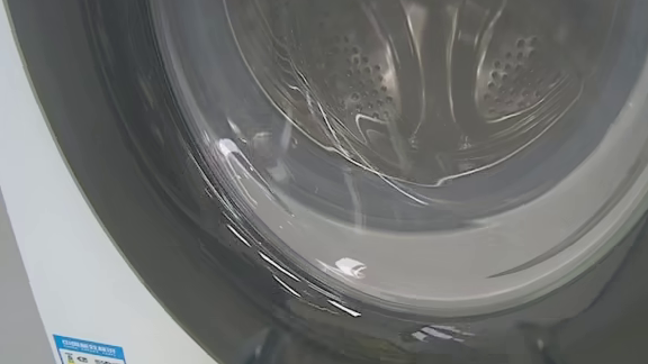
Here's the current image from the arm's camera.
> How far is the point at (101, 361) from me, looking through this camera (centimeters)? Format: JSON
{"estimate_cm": 54.6}
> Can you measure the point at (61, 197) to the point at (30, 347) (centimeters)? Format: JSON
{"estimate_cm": 34.2}
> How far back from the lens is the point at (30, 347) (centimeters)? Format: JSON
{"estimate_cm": 70.1}
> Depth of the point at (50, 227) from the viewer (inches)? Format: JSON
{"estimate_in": 18.7}
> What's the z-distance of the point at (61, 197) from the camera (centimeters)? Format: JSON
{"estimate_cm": 45.5}
